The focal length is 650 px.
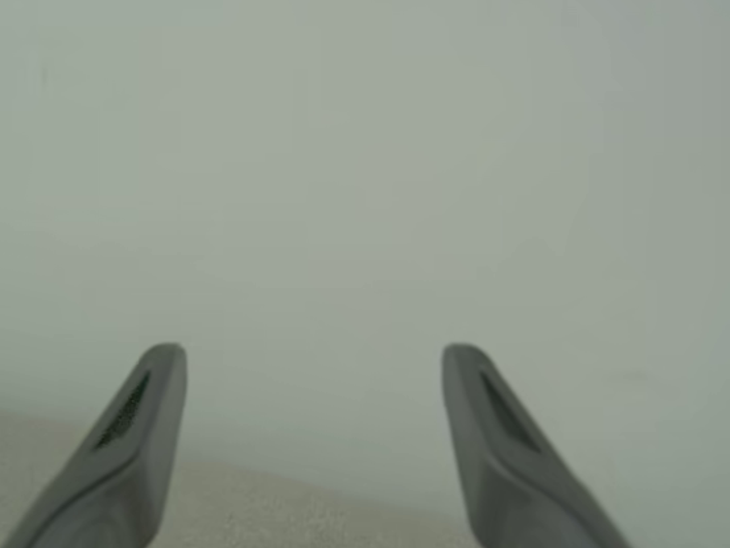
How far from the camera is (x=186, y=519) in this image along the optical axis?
378 mm

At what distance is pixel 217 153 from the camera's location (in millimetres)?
572

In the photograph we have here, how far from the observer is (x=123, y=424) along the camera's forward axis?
0.086 metres

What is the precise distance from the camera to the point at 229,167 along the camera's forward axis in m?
0.574

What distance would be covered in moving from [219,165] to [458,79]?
214mm

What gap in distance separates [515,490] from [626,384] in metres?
0.524

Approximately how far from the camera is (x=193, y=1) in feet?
1.800

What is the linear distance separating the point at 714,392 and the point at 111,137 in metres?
0.567

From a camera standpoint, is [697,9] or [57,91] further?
[57,91]

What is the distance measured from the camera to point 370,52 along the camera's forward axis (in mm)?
535

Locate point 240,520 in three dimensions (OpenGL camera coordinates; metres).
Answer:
(-0.077, -0.153, -0.385)

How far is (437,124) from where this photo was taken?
53.9 centimetres

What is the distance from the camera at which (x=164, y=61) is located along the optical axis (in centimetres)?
56.3

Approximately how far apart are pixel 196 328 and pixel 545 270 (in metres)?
0.322

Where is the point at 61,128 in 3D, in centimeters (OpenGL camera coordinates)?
(-28.4, 13.7, -59.2)

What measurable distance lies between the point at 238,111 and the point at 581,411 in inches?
15.52

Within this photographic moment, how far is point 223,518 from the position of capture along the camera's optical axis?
38.5 centimetres

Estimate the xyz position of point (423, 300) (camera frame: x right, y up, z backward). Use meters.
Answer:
(0.050, -0.023, -0.572)

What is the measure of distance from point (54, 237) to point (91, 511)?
0.614 metres
